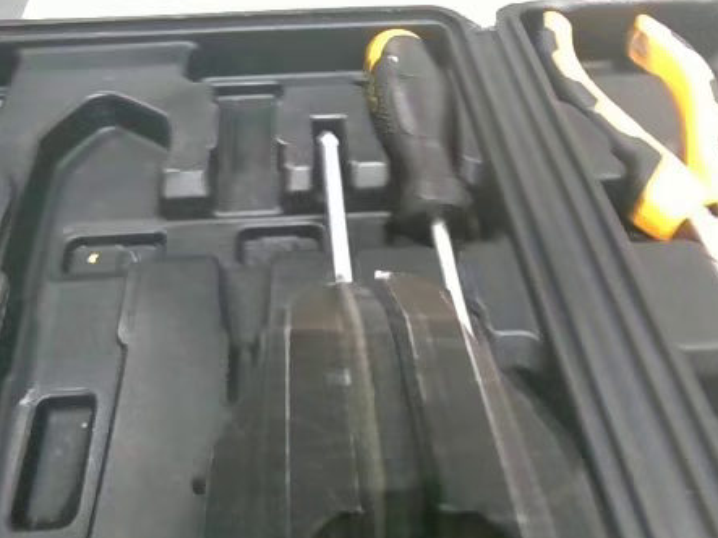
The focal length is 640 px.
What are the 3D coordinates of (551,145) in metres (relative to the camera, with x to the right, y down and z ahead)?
(0.054, -0.035, 0.181)

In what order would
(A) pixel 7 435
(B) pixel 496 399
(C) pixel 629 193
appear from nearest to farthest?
(B) pixel 496 399
(A) pixel 7 435
(C) pixel 629 193

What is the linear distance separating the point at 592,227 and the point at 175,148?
11.9 centimetres

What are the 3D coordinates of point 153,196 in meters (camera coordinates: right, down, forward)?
(-0.063, -0.022, 0.191)

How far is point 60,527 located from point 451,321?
105 mm

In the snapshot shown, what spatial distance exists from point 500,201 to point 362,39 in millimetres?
89

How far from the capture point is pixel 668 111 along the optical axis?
19.9 cm

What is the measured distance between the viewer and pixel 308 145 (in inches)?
7.53

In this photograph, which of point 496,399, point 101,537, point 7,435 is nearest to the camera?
point 496,399

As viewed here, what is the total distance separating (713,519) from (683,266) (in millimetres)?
62

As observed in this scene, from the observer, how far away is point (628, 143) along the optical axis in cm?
18.2

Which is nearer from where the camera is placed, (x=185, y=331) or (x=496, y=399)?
(x=496, y=399)

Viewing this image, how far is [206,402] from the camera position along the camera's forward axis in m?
0.137

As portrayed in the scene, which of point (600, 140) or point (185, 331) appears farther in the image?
point (600, 140)

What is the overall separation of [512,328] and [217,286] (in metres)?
0.072

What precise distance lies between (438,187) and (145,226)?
86 mm

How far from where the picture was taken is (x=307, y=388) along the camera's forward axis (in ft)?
0.213

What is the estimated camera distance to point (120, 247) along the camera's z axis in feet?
0.600

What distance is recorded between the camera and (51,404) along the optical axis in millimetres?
150

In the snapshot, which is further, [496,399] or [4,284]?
[4,284]

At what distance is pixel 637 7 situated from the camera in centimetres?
22.7

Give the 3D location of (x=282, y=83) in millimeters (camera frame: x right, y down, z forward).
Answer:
(-28, -67, 226)

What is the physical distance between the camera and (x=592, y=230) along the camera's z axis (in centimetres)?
16.2
